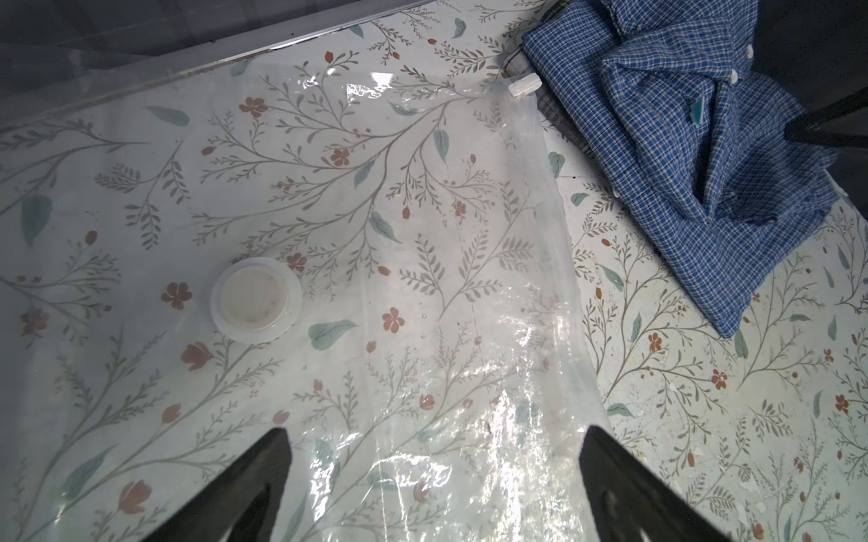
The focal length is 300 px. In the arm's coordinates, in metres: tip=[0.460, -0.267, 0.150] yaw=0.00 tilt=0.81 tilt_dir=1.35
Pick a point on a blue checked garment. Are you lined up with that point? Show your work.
Blue checked garment: at (691, 177)
Where the gripper would land if lowered straight down: (392, 404)
Offset right in the picture ≈ 0.262 m
Offset up in the picture ≈ 0.180 m
Picture right, in the arm's axes = (cos(yaw), sin(yaw)) = (cos(0.00), sin(0.00)) = (1.000, 0.000)
Picture up, in the arm's axes = (-sin(yaw), cos(yaw)) = (0.000, 1.000)
Move = offset right · picture right + offset up · picture up = 0.262 · (1.000, 0.000) + 0.180 · (0.000, 1.000) = (0.262, 0.180) m
New position = tip + move = (0.460, -0.267) + (0.262, 0.180) = (0.722, -0.087) m
Distance to move = √(0.262² + 0.180²) = 0.318 m
Lined up (within 0.02 m)? 0.318 ≥ 0.02, so no
